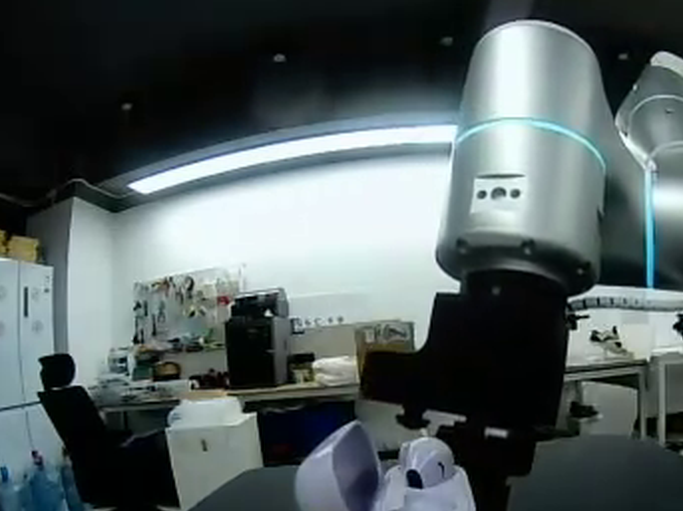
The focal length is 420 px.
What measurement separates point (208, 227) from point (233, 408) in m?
1.878

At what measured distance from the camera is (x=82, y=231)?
3.380 meters

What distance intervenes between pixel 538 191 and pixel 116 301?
13.580 ft

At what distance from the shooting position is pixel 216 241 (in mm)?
3546

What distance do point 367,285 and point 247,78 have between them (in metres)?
1.973

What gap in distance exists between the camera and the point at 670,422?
246.1cm

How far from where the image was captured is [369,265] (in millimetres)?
3222

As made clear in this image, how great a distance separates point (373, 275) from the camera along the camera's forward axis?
3194 millimetres

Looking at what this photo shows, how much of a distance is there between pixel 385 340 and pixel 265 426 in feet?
3.282

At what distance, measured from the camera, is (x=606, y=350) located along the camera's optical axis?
2125mm

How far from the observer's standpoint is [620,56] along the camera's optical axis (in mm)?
2627

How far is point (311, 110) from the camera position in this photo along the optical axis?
10.563ft

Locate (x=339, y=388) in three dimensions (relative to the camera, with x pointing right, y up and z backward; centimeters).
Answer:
(-2.3, -78.6, -241.7)

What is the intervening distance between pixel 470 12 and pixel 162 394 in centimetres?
335.6

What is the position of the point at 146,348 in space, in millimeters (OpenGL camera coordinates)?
(-1744, -699, -3366)

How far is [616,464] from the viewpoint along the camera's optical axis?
0.426 m

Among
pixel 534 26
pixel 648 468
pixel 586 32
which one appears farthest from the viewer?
pixel 586 32

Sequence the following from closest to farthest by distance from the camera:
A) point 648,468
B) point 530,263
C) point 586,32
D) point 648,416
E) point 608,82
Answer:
point 530,263
point 648,468
point 648,416
point 586,32
point 608,82

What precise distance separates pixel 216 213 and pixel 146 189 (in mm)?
681

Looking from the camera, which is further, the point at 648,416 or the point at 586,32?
the point at 586,32

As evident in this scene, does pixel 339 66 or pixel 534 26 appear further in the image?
pixel 339 66

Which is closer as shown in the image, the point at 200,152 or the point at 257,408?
the point at 257,408

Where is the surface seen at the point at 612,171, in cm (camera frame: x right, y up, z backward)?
(16.2, 6.2, -22.2)
